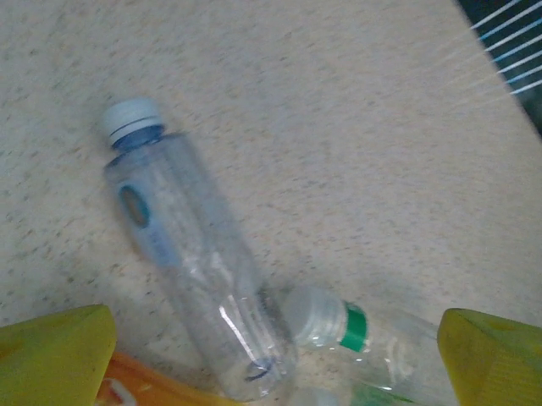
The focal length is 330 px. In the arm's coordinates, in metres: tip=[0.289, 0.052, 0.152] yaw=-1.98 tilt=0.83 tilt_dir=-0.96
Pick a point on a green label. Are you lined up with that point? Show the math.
Green label: pixel (354, 337)
Going straight down, the gripper lands at: (183, 298)
Error right in the image ≈ 0.113 m
Error up in the image ≈ -0.029 m
Image right, in the arm's axes = (cos(yaw), sin(yaw)) = (cos(-1.98), sin(-1.98)) = (-0.398, -0.917)
Image up, in the arm's axes = (-sin(yaw), cos(yaw)) = (0.917, -0.398)
Move = error right × image right + error up × image up = 0.113 × (-0.398, -0.917) + (-0.029) × (0.917, -0.398) = (-0.072, -0.092) m
Goal = tip + move = (0.289, 0.052) + (-0.072, -0.092) = (0.217, -0.040) m
Distance to move = √((-0.072)² + (-0.092)²) = 0.117 m
Lined up (within 0.02 m)? 0.117 ≥ 0.02, so no
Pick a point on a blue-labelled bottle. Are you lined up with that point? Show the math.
Blue-labelled bottle: pixel (181, 224)
Going straight down, the gripper lands at: (183, 298)
Error right in the image ≈ -0.005 m
Error up in the image ≈ 0.039 m
Image right, in the arm's axes = (cos(yaw), sin(yaw)) = (cos(-1.98), sin(-1.98)) = (-0.398, -0.917)
Image up, in the arm's axes = (-sin(yaw), cos(yaw)) = (0.917, -0.398)
Move = error right × image right + error up × image up = -0.005 × (-0.398, -0.917) + 0.039 × (0.917, -0.398) = (0.038, -0.011) m
Goal = tip + move = (0.289, 0.052) + (0.038, -0.011) = (0.327, 0.041) m
Distance to move = √(0.038² + (-0.011)²) = 0.040 m
Lined up (within 0.02 m)? 0.040 ≥ 0.02, so no
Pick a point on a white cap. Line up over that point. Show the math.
White cap: pixel (134, 114)
Going straight down, the gripper lands at: (183, 298)
Error right in the image ≈ -0.034 m
Error up in the image ≈ 0.100 m
Image right, in the arm's axes = (cos(yaw), sin(yaw)) = (cos(-1.98), sin(-1.98)) = (-0.398, -0.917)
Image up, in the arm's axes = (-sin(yaw), cos(yaw)) = (0.917, -0.398)
Move = error right × image right + error up × image up = -0.034 × (-0.398, -0.917) + 0.100 × (0.917, -0.398) = (0.105, -0.009) m
Goal = tip + move = (0.289, 0.052) + (0.105, -0.009) = (0.394, 0.043) m
Distance to move = √(0.105² + (-0.009)²) = 0.105 m
Already lined up (within 0.02 m)? 0.105 ≥ 0.02, so no
